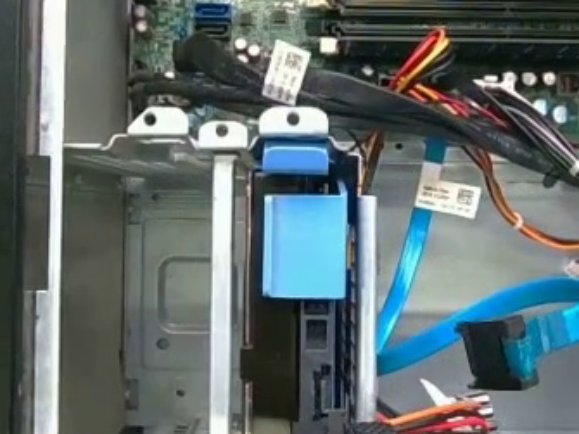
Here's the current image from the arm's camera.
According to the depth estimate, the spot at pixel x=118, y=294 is 12.5 inches from the camera.
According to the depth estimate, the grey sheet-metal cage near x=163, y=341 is 12.9 inches from the camera.
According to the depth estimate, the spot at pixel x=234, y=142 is 6.8 inches from the camera.
